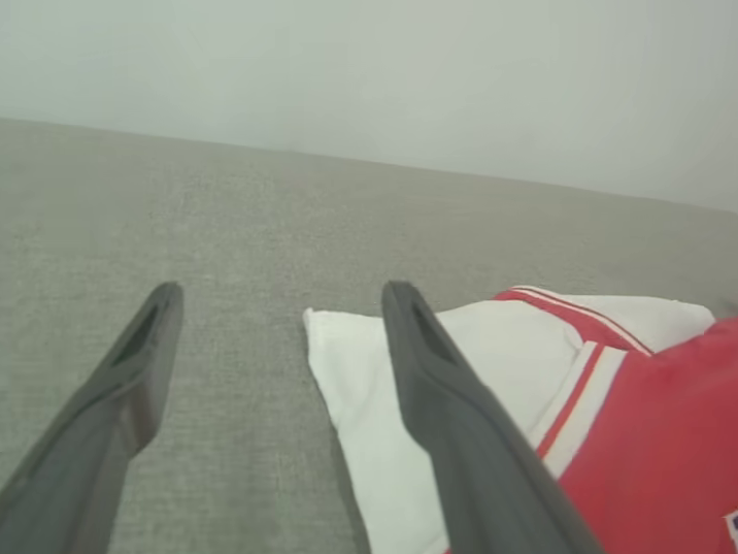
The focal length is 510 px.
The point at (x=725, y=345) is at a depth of 0.258 m.
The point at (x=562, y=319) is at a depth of 0.269 m.
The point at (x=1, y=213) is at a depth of 0.234 m.
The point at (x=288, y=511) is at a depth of 0.171 m.
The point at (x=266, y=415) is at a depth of 0.195 m.
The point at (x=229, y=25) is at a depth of 0.485 m.
